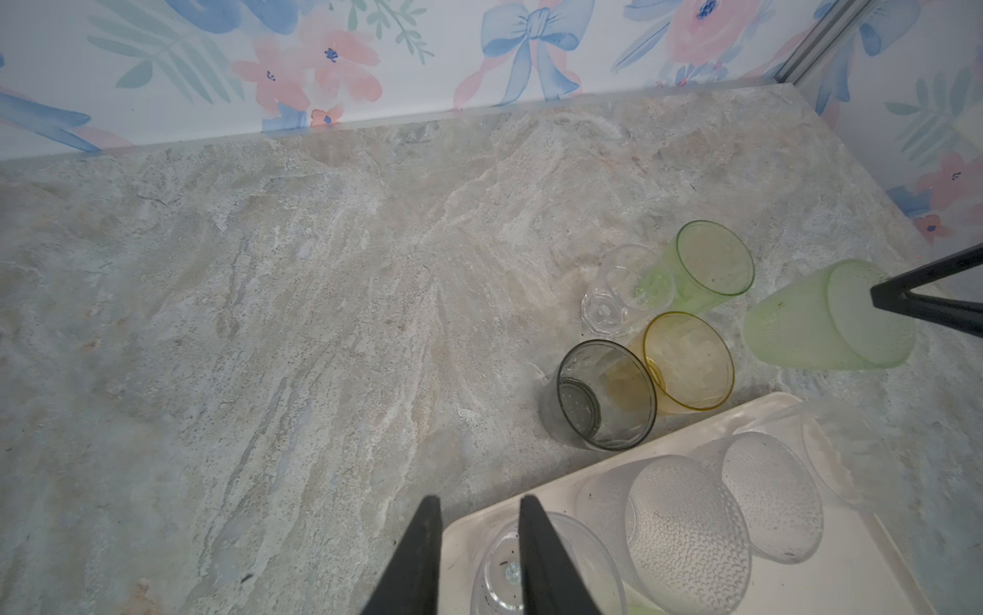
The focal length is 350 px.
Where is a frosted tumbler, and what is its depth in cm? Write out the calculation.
Position in the image: (660, 511)
Edges: (621, 574), (731, 494)
Size in pixels = sqrt((731 - 621)^2 + (574 - 494)^2) = 136 px
Real size: about 8.0 cm
Depth = focal length * real size / size in pixels = 350 * 8.0 / 136 = 20.6 cm
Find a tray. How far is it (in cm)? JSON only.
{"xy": [855, 577], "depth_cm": 29.3}
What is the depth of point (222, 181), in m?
0.36
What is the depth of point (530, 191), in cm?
41.4
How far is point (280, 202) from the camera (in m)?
0.36
